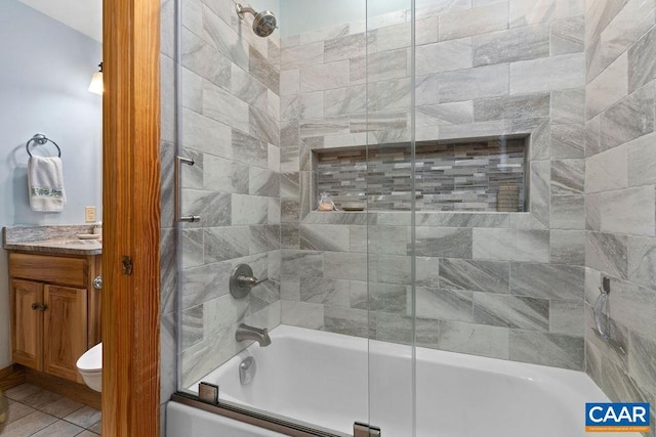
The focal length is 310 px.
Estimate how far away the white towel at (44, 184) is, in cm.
209.8
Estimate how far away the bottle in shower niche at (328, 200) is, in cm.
184.9
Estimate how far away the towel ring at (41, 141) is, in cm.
210.7
